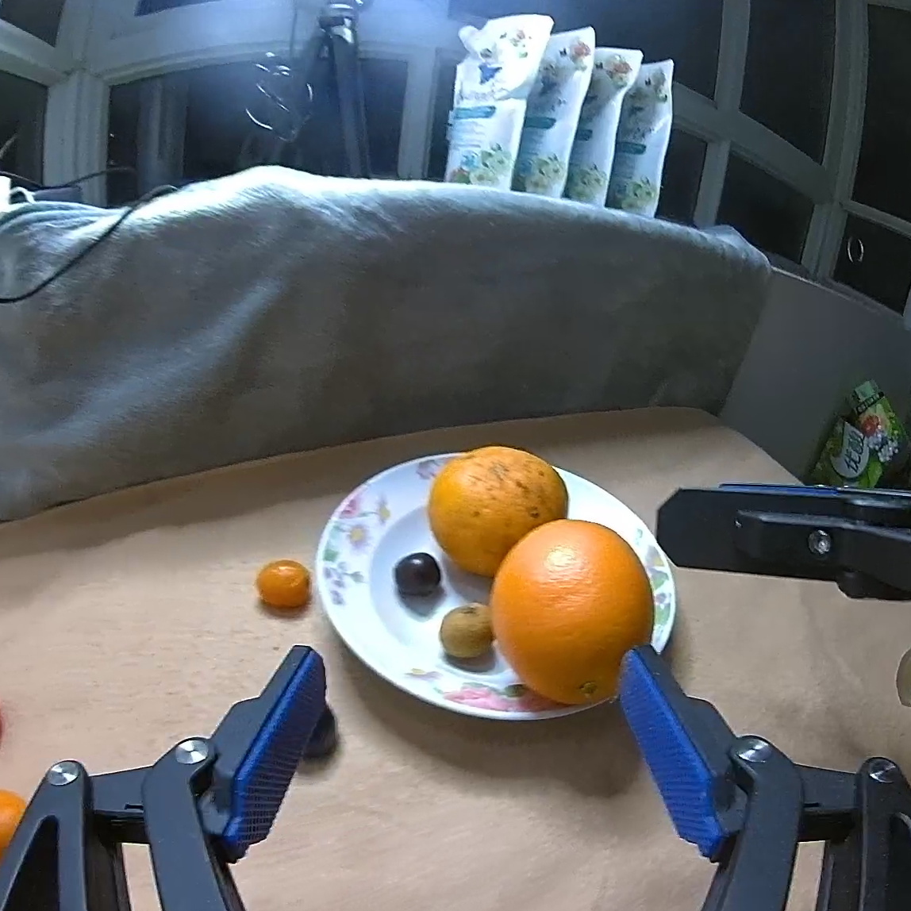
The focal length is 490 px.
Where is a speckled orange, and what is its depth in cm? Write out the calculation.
Position in the image: (495, 505)
Edge pixels: (439, 546), (542, 459)
Size in pixels = sqrt((542 - 439)**2 + (546 - 459)**2) = 135 px
True size ~ 6.8 cm
Distance = focal length * true size / size in pixels = 490 * 6.8 / 135 = 24.7 cm
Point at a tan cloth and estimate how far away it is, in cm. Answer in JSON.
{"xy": [443, 870], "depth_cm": 14.6}
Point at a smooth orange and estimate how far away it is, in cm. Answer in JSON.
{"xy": [566, 612], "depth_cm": 15.8}
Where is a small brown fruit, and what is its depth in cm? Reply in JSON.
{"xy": [465, 632], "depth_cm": 20.9}
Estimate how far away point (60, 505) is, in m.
0.238
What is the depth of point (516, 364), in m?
0.340
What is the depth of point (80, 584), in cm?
21.7
